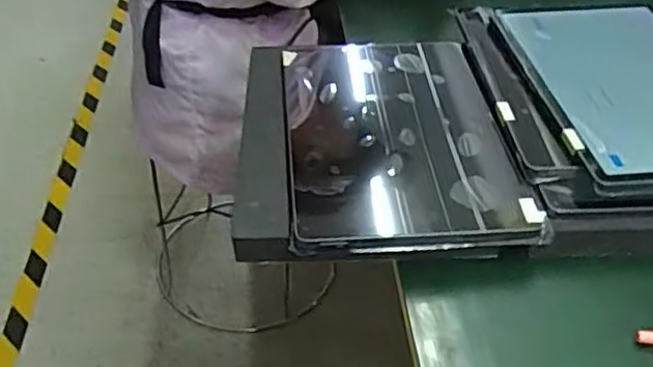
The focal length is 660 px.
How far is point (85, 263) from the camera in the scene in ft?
4.95

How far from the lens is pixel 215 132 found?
942 millimetres

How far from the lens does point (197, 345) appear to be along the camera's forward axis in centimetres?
130.8

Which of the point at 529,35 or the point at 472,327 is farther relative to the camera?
the point at 529,35

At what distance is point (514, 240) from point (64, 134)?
1859mm

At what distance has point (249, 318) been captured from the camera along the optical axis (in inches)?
53.11

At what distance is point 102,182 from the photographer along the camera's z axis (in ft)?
5.81

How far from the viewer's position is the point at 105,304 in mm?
1407

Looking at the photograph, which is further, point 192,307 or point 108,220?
point 108,220

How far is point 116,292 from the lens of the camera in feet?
4.65

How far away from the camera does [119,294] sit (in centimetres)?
141.2

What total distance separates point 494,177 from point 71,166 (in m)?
1.54

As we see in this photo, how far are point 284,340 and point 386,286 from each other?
0.745 feet

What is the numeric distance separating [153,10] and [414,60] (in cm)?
48.5

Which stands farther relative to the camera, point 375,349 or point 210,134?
point 375,349

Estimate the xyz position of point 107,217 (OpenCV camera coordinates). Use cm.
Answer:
(-52.8, 8.1, 159.8)

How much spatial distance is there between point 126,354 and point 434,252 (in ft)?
3.38

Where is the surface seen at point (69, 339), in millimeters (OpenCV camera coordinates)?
(-524, 319, 1357)

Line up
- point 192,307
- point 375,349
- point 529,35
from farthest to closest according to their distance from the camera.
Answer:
point 192,307, point 375,349, point 529,35

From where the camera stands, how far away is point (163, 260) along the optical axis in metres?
1.46

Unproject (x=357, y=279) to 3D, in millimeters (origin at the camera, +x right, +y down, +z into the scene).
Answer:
(60, 188, 1305)

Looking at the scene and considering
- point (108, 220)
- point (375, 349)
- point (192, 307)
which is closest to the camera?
point (375, 349)

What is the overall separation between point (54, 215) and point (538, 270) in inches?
56.49
